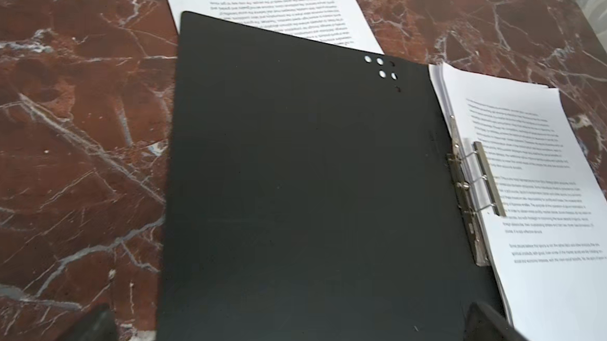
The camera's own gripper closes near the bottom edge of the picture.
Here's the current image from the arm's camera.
Relative to the TCP, is the folder at (324,280) off to the right? Write 1 for yes and 0 for no.
Answer:
1
Is the metal spine clip at (463,179) inside 400 millimeters of the manipulator's finger tips? Write 1 for yes and 0 for no.
Answer:
1
How far past the fingertips, in the pointing direction, is the folder at (324,280)?
Answer:
118 millimeters
